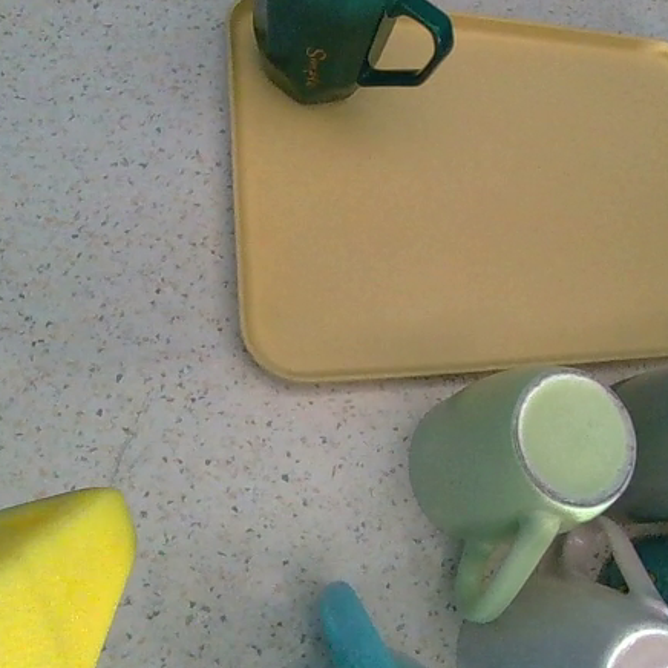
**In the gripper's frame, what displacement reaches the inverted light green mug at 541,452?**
4.5 centimeters right, 8.6 centimeters down, 11.7 centimeters forward

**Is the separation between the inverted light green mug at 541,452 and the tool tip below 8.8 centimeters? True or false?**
false

